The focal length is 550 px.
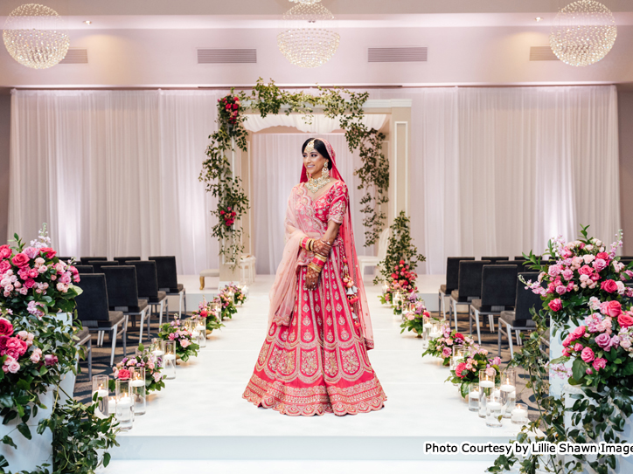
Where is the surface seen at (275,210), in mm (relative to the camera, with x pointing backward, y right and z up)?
(-11546, -854, 551)

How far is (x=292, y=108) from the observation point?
7876 mm

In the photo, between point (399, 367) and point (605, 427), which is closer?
point (605, 427)

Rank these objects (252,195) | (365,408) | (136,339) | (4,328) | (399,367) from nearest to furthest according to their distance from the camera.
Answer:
(4,328) < (365,408) < (399,367) < (136,339) < (252,195)

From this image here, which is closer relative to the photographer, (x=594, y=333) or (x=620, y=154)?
(x=594, y=333)

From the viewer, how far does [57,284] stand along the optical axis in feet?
7.72

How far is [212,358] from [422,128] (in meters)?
7.27

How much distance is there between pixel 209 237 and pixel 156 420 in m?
7.72

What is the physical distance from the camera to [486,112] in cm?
1036

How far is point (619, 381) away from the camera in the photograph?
7.01 ft

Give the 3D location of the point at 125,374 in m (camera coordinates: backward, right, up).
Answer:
(-3.06, -1.07, -0.77)

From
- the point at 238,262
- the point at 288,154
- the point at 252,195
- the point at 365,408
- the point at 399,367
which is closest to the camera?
the point at 365,408

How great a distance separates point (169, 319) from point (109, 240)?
3987 millimetres

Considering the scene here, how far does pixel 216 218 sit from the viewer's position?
10.5m

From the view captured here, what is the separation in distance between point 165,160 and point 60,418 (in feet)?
28.0

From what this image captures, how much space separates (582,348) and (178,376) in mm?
2728

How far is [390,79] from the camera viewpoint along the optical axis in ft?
31.8

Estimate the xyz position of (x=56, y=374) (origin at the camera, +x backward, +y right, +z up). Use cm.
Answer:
(-224, -106, -56)

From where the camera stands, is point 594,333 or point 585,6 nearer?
point 594,333

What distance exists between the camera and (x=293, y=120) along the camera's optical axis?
8.30 metres

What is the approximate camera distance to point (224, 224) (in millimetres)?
7877

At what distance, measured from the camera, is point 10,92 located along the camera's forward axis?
400 inches

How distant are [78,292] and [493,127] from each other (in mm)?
9397
